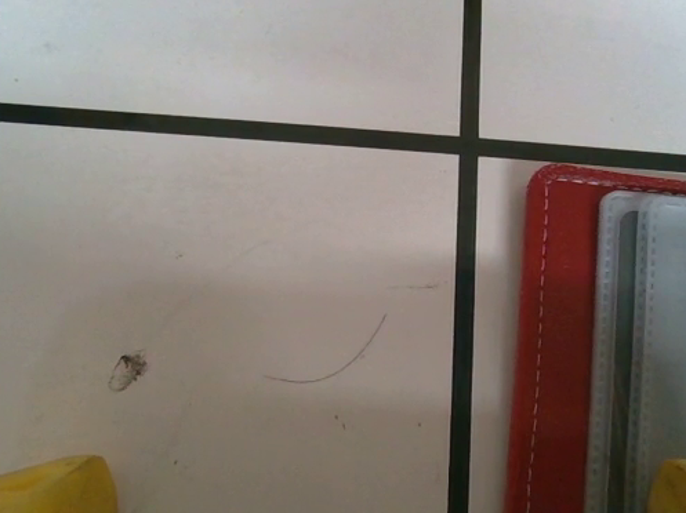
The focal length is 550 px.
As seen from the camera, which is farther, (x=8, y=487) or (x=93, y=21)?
(x=93, y=21)

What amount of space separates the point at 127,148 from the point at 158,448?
5.8 centimetres

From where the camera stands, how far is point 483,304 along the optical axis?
0.344 feet

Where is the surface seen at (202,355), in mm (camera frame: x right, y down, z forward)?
(-26, 19, 103)

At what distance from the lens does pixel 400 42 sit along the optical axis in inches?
4.57

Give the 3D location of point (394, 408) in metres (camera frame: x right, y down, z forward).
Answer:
(0.010, 0.029, 0.101)

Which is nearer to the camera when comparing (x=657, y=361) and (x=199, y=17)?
(x=657, y=361)

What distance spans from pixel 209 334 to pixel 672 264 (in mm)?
88

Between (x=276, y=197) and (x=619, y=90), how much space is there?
7.6 cm

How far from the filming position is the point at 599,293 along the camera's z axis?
3.90 inches

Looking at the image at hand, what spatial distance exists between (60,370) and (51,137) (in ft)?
0.150

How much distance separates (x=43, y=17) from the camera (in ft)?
0.384

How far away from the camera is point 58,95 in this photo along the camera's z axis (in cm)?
11.3

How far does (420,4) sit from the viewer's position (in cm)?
11.8

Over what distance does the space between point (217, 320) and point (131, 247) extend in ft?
0.072

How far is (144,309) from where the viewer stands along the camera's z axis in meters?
0.105

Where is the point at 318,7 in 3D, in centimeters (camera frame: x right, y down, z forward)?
(-0.5, -5.2, 11.8)

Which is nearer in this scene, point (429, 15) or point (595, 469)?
point (595, 469)

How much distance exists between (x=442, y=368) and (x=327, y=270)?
0.095 ft

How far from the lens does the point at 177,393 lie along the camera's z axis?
10.2cm

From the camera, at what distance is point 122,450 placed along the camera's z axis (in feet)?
0.326
